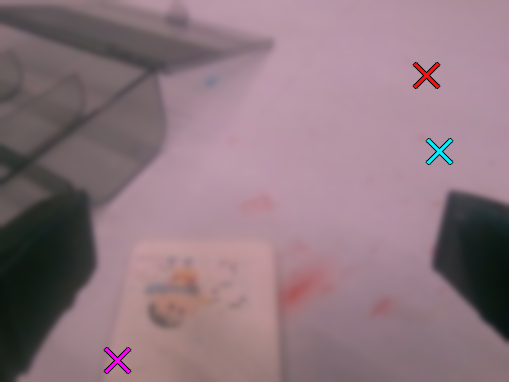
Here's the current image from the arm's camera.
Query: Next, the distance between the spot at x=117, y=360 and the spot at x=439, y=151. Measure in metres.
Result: In the real scene, the spot at x=117, y=360 and the spot at x=439, y=151 are separated by 0.18 m, point to point.
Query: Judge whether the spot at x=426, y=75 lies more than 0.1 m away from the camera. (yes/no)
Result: Yes.
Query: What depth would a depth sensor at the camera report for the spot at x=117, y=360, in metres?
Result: The spot at x=117, y=360 appears at a camera distance of 0.11 m.
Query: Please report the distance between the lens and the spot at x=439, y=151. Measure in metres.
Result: The distance between the lens and the spot at x=439, y=151 is 0.19 m.
